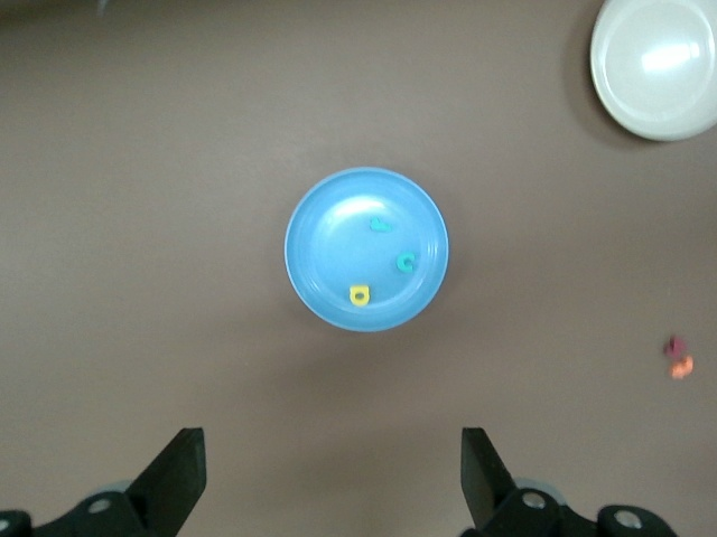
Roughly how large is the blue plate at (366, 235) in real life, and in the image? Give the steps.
Actual size ≈ 19.8 cm
Edge pixels: (285, 249), (448, 249)
Size in the image = 448 − 285 = 163 px
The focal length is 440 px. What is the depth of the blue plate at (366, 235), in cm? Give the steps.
Depth = focal length × actual size ÷ size in the image = 440 × 19.8 ÷ 163 = 53.4 cm
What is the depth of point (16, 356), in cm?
54.5
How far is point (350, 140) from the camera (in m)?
0.53
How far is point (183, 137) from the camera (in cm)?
51.7
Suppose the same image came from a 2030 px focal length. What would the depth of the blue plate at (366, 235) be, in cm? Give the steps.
Depth = focal length × actual size ÷ size in the image = 2030 × 19.8 ÷ 163 = 246.6 cm
